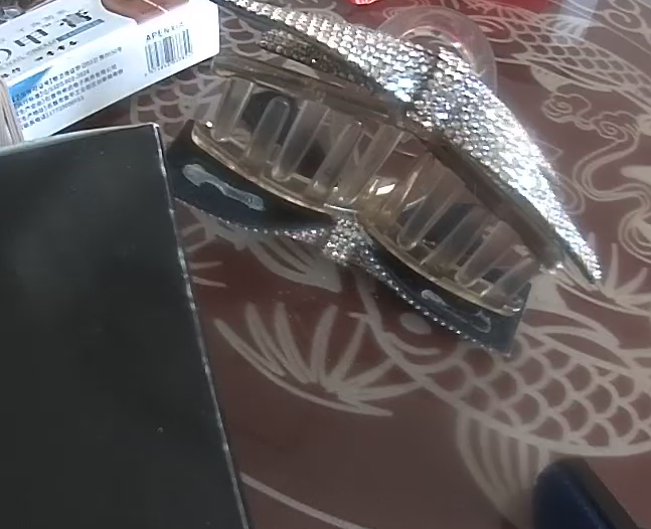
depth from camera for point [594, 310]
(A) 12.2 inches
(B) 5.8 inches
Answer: (B) 5.8 inches
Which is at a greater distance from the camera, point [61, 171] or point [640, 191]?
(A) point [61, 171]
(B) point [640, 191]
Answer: (B) point [640, 191]
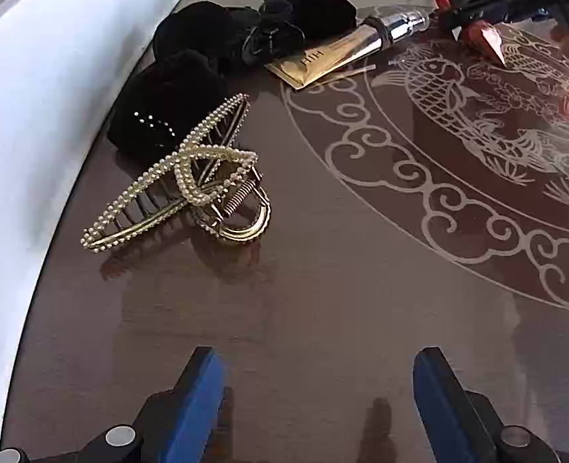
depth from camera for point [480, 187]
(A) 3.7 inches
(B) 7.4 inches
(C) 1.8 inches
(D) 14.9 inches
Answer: (B) 7.4 inches
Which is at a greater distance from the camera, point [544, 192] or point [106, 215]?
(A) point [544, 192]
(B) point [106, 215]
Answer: (A) point [544, 192]
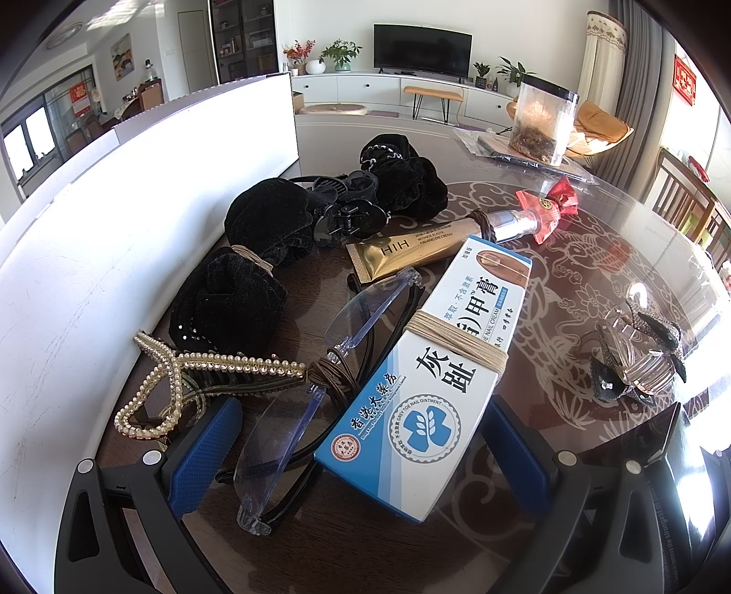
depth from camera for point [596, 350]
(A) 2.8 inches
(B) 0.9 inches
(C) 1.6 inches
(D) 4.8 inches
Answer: (D) 4.8 inches
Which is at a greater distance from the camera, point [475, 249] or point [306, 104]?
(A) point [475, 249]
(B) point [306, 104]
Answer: (B) point [306, 104]
